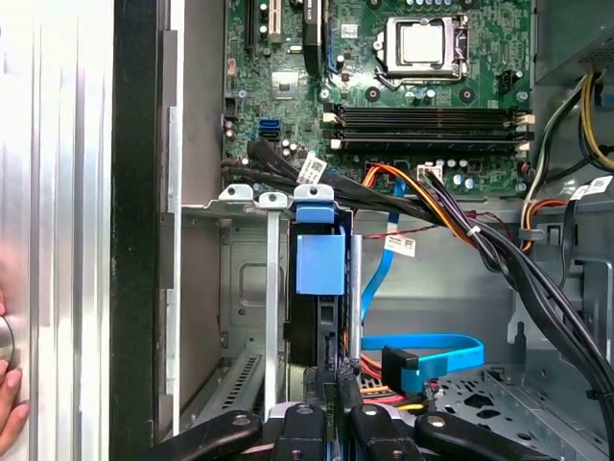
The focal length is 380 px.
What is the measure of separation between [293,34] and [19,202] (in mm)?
280

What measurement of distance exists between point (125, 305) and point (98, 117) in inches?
9.78

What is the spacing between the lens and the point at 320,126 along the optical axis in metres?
0.30

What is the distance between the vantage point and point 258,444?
105 millimetres

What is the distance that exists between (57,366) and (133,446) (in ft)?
0.79

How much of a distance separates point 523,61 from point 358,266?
0.809ft

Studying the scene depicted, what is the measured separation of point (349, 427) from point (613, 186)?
21.3cm

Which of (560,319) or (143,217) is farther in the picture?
(560,319)

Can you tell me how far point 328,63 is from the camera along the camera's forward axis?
0.29 meters

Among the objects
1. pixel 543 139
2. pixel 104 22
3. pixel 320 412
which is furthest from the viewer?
pixel 104 22

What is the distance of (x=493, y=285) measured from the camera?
1.050 feet

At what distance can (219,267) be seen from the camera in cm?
31.5

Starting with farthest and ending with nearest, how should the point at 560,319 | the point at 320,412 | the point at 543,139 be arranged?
the point at 543,139 → the point at 560,319 → the point at 320,412

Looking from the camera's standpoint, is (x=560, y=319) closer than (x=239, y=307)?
Yes

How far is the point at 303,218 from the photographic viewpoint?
0.539 ft

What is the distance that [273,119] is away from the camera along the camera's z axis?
0.30m

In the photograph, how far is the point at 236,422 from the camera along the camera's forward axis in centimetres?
10.7

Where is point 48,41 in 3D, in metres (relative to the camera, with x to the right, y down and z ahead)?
(-0.227, -0.171, 0.332)

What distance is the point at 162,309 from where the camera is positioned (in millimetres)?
157

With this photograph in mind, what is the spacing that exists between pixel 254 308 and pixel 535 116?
281 mm

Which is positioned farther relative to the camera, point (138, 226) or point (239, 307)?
point (239, 307)

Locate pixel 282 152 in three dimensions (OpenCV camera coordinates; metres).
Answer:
(-0.018, -0.066, 0.301)

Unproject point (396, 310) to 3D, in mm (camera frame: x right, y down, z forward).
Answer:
(77, 63, 323)
